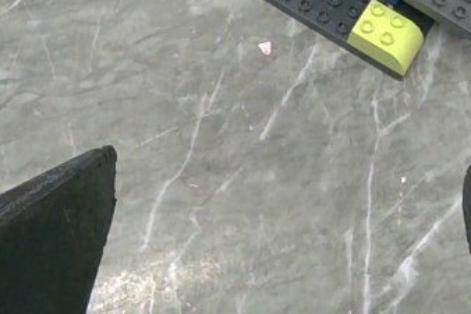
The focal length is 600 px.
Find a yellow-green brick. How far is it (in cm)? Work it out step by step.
Pixel: (385, 35)
Opposite edges: (358, 19), (416, 55)
Size in pixels = √((416 − 358)² + (55 − 19)²) = 68 px
True size ≈ 4.9 cm
Depth = focal length × true size ÷ size in pixels = 600 × 4.9 ÷ 68 = 43.2 cm
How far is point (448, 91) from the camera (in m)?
0.448
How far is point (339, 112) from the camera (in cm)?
43.0
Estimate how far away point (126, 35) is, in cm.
42.8
